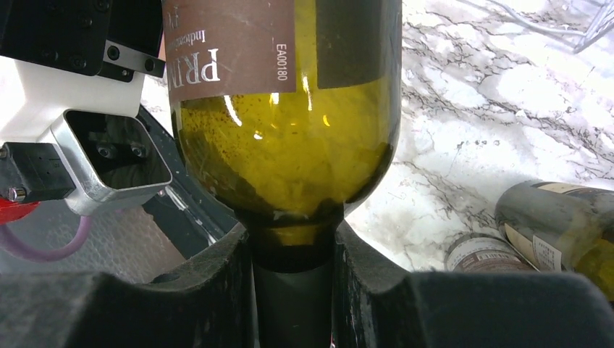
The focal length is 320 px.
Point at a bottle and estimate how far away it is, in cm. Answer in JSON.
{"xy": [284, 67], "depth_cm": 7.8}
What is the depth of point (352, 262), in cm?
8.4
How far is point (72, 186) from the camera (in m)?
0.12
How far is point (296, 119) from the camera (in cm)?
8.1
